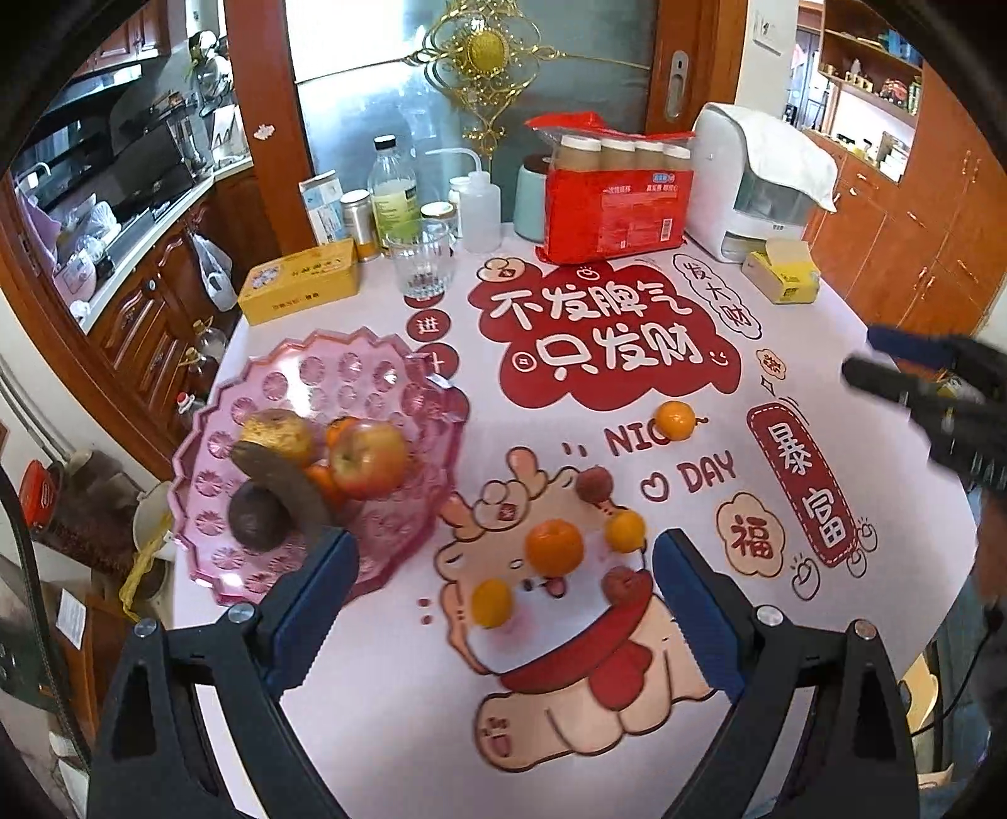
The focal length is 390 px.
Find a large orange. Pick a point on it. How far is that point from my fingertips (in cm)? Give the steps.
Where the fingertips would meet: at (500, 528), depth ~ 13.1 cm
Large orange: at (554, 547), depth ~ 27.1 cm
Ahead = object depth - fingertip depth = 27.1 - 13.1 = 14.0 cm
Right of the fingertips ~ 3.9 cm
Down from the fingertips ~ 5.2 cm
Distance = sqrt(ahead**2 + right**2 + down**2) = sqrt(14.0**2 + 3.9**2 + 5.2**2) = 15.4 cm
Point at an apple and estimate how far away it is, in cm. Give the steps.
Pixel: (369, 456)
Edges: (369, 420), (369, 498)
Size in pixels = 498 - 420 = 78 px
Physical size ~ 6.0 cm
Distance = focal length * physical size / size in pixels = 390 * 6.0 / 78 = 30.0 cm
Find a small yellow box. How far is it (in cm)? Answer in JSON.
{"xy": [323, 274], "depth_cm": 46.4}
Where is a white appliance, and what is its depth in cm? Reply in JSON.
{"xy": [760, 177], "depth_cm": 39.7}
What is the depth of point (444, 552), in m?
0.302
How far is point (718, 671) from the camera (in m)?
0.065
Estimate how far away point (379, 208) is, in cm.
48.2
